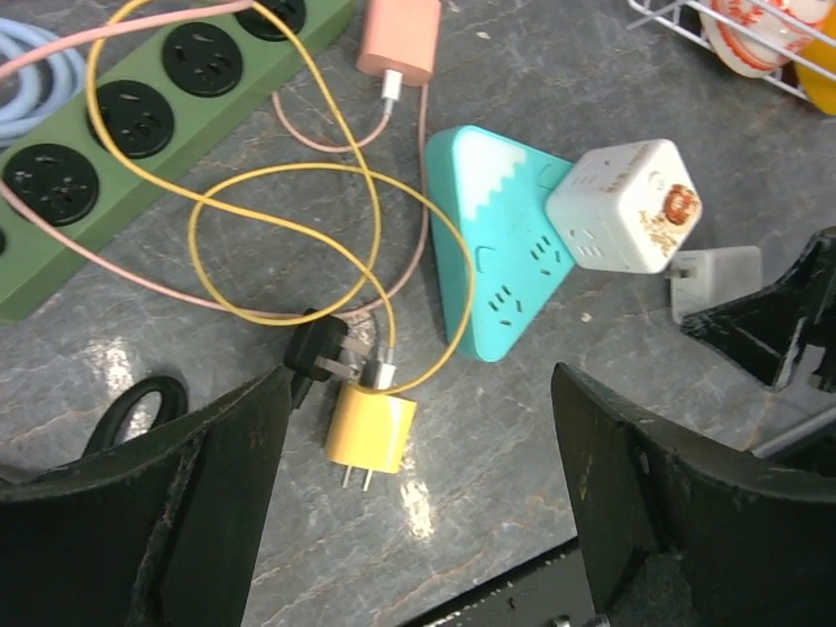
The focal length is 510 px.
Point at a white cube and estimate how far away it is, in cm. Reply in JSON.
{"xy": [625, 208], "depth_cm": 26.0}
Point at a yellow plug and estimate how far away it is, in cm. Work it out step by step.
Location: (370, 427)
Endpoints: (331, 430), (402, 450)
Size in pixels = √((402 - 331)² + (450 - 430)²) = 74 px
Real size ≈ 4.1 cm
Distance = focal length · real size / size in pixels = 510 · 4.1 / 74 = 28.3 cm
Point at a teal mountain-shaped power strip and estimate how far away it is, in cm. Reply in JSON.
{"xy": [491, 183], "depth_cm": 28.7}
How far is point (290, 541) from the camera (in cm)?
29.1
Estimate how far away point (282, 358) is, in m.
0.29
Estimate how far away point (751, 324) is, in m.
0.32
